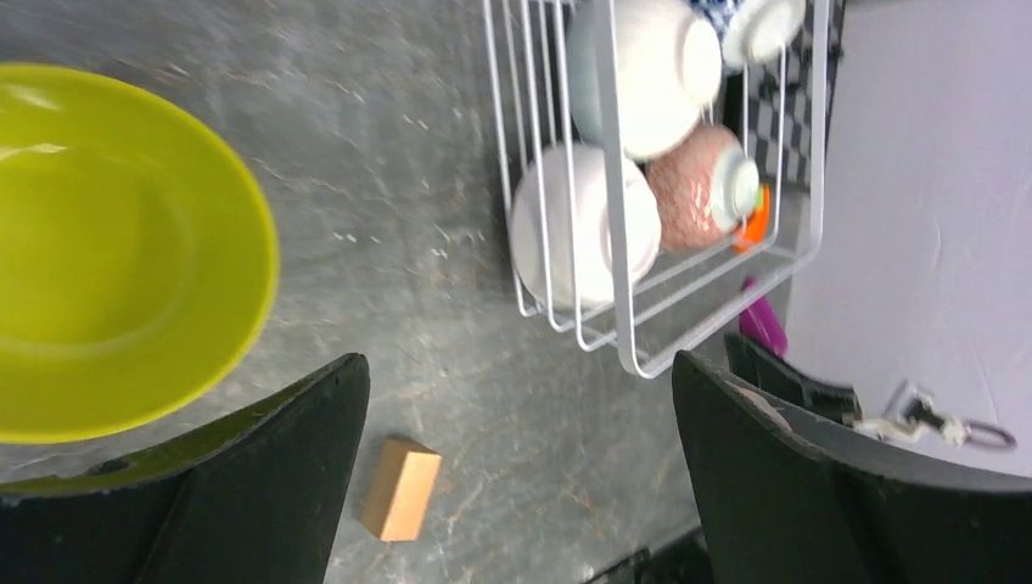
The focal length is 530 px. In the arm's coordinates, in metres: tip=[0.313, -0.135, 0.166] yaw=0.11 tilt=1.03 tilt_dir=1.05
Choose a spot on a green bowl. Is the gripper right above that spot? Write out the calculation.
Green bowl: pixel (110, 243)
Going straight down, the gripper lands at: (297, 305)
Error right in the picture ~ -0.074 m
Error up in the picture ~ 0.032 m
Picture right, in the arm's axes = (cos(yaw), sin(yaw)) = (cos(0.11), sin(0.11)) = (0.994, 0.110)
Picture up, in the arm's axes = (-sin(yaw), cos(yaw)) = (-0.110, 0.994)
Move = error right * picture right + error up * picture up = -0.074 * (0.994, 0.110) + 0.032 * (-0.110, 0.994) = (-0.077, 0.024) m
New position = tip + move = (0.313, -0.135) + (-0.077, 0.024) = (0.236, -0.111) m
Length of the move = sqrt((-0.077)**2 + 0.024**2) = 0.081 m
Lined up (within 0.02 m)? 0.081 >= 0.02, so no
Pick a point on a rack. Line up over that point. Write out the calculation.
Rack: pixel (617, 219)
Going straight down, the gripper lands at: (297, 305)
Error right in the picture ~ 0.110 m
Error up in the picture ~ 0.041 m
Picture right, in the arm's axes = (cos(yaw), sin(yaw)) = (cos(0.11), sin(0.11)) = (0.994, 0.110)
Picture up, in the arm's axes = (-sin(yaw), cos(yaw)) = (-0.110, 0.994)
Move = error right * picture right + error up * picture up = 0.110 * (0.994, 0.110) + 0.041 * (-0.110, 0.994) = (0.105, 0.053) m
New position = tip + move = (0.313, -0.135) + (0.105, 0.053) = (0.418, -0.082) m
Length of the move = sqrt(0.105**2 + 0.053**2) = 0.118 m
Already lined up (within 0.02 m)? 0.118 >= 0.02, so no
